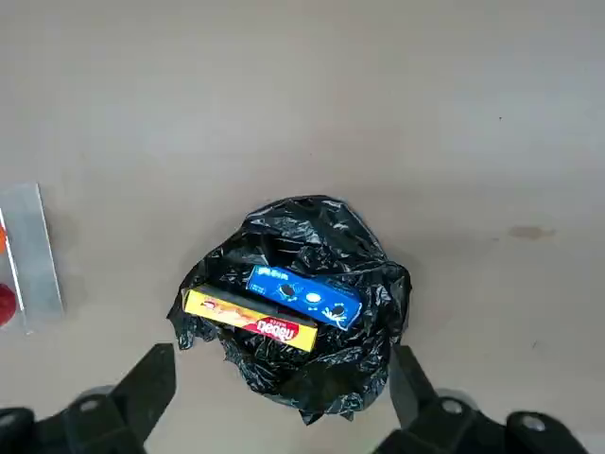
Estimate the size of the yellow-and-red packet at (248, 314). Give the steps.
True size ≈ 20.4 cm
Endpoints: (185, 294), (314, 336)
Apparent size = √((314 - 185)² + (336 - 294)²) = 136 px
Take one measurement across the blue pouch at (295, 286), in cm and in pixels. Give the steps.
True size ≈ 17.8 cm
Endpoints: (253, 268), (358, 314)
Apparent size = √((358 - 253)² + (314 - 268)²) = 115 px
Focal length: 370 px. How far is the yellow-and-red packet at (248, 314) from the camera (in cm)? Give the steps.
Distance from the camera = focal length × true size / apparent size = 370 × 20.4 / 136 = 55.5 cm
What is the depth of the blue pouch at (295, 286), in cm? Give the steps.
Distance from the camera = focal length × true size / apparent size = 370 × 17.8 / 115 = 57.3 cm
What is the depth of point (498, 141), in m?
0.574
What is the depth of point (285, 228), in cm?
52.4
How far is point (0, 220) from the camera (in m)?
0.587
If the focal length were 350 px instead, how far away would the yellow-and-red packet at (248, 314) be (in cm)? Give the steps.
Distance from the camera = focal length × true size / apparent size = 350 × 20.4 / 136 = 52.5 cm
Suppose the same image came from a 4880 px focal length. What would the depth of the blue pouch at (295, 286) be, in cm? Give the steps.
Distance from the camera = focal length × true size / apparent size = 4880 × 17.8 / 115 = 755.3 cm
